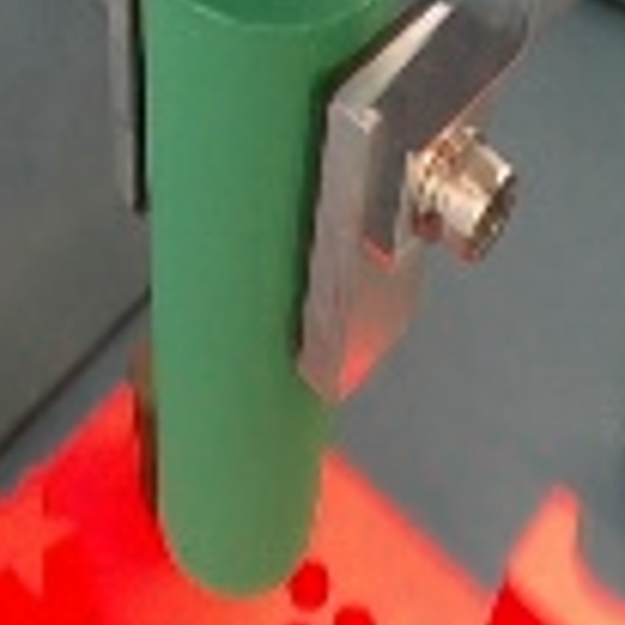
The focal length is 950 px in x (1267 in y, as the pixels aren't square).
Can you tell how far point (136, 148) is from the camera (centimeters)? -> 15.1cm
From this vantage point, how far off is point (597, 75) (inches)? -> 22.9in
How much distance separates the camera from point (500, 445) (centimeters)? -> 43.8cm
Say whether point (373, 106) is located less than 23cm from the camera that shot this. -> Yes
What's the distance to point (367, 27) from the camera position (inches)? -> 4.8in
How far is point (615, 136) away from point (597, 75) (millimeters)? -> 40mm
